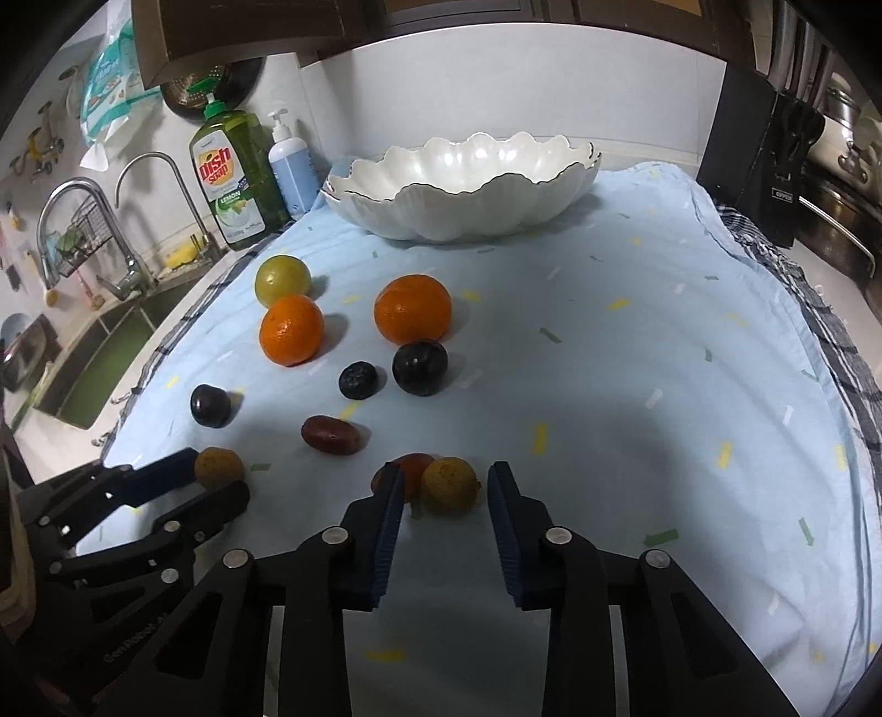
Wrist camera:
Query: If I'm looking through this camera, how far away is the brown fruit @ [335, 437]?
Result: 0.149 meters
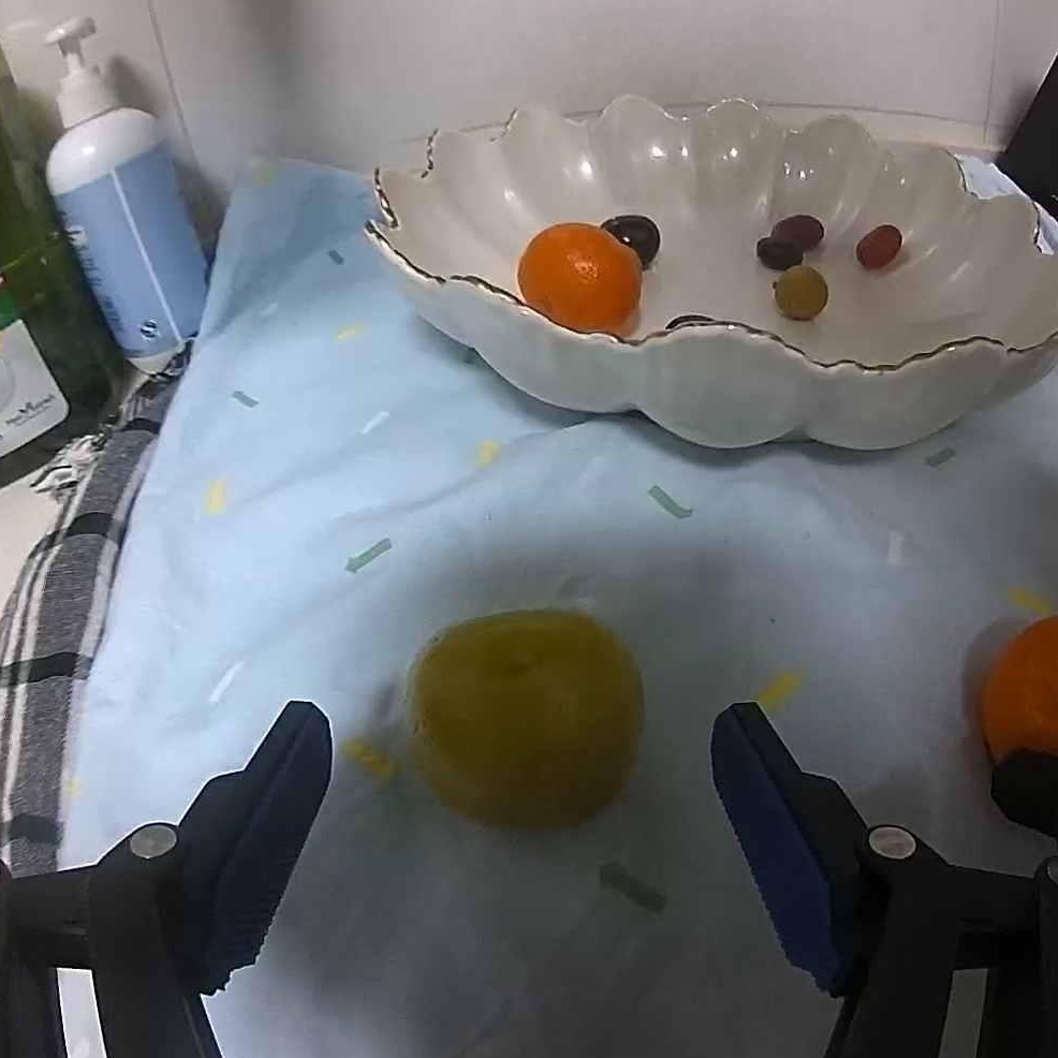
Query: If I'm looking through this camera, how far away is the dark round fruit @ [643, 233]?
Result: 0.270 meters
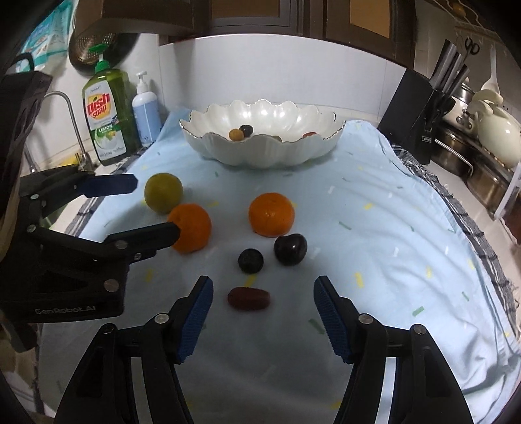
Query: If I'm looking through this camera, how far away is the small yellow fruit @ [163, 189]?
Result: 0.199 meters
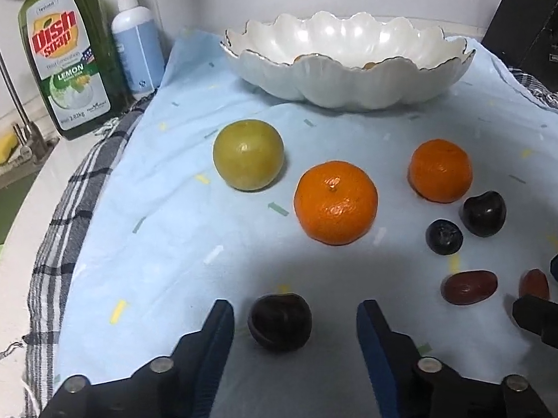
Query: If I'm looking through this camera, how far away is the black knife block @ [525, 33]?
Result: 0.331 meters
